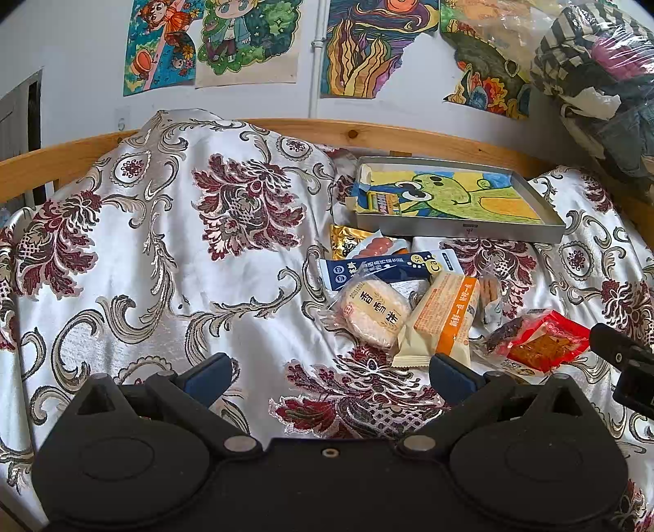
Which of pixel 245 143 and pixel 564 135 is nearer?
pixel 245 143

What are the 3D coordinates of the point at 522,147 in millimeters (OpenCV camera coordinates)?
(486, -340, 609)

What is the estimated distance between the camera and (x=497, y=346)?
28.2cm

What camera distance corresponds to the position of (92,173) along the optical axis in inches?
12.01

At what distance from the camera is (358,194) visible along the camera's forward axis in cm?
48.6

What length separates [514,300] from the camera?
0.35 m

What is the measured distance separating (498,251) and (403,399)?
0.906ft

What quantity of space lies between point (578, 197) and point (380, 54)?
0.52 metres

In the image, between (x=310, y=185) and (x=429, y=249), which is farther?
(x=310, y=185)

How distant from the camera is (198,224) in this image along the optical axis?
33.3 centimetres

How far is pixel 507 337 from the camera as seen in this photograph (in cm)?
28.6

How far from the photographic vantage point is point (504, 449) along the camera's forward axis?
5.0cm

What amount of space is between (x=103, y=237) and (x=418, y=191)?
0.51 meters

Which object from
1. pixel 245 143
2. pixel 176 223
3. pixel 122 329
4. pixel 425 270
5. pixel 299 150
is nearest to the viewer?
pixel 122 329

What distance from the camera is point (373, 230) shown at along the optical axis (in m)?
0.43

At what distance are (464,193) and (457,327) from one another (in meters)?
0.38

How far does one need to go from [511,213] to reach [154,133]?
612 millimetres

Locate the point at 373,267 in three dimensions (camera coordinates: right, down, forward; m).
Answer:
(0.048, -0.016, 0.344)

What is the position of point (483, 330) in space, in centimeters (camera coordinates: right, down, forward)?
(17.3, 5.5, 31.2)

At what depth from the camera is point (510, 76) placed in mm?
527

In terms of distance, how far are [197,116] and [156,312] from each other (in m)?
0.35

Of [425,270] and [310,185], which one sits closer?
[425,270]

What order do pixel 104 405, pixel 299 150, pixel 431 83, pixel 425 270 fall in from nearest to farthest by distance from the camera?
pixel 104 405 → pixel 425 270 → pixel 299 150 → pixel 431 83
